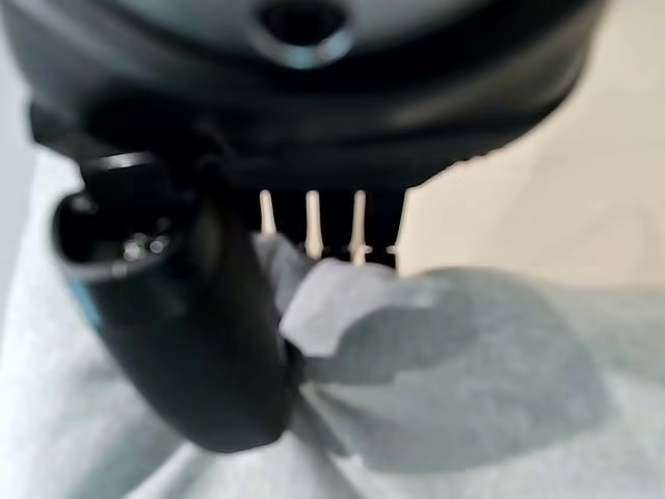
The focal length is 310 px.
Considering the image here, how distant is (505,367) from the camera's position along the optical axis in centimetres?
13.6

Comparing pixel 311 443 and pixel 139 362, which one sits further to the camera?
pixel 311 443

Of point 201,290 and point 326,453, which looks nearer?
point 201,290

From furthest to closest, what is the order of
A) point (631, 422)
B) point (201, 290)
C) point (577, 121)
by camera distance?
point (577, 121) → point (631, 422) → point (201, 290)

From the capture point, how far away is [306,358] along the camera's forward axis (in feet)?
0.405

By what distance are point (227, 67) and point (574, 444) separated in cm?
16.8

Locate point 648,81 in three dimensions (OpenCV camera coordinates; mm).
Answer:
(289, -164, 277)

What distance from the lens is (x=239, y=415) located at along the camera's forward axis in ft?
0.297

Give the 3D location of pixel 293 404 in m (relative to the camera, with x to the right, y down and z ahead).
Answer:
(-0.014, 0.054, 0.117)

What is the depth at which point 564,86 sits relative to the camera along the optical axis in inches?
2.36

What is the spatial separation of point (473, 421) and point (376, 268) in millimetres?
76

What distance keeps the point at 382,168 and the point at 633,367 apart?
0.151 metres

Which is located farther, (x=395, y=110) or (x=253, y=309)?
(x=253, y=309)

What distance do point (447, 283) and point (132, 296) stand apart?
0.116 meters

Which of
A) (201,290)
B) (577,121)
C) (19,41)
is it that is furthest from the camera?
(577,121)

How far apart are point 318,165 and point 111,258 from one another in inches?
1.77

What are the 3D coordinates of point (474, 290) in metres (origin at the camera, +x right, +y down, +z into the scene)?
(0.063, 0.013, 0.138)

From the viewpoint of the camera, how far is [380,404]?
0.434 feet

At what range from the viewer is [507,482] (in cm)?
12.0

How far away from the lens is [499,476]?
12.2 centimetres

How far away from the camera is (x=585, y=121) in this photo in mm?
318

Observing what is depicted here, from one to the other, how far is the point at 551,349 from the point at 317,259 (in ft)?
0.363

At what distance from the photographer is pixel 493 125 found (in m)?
0.059
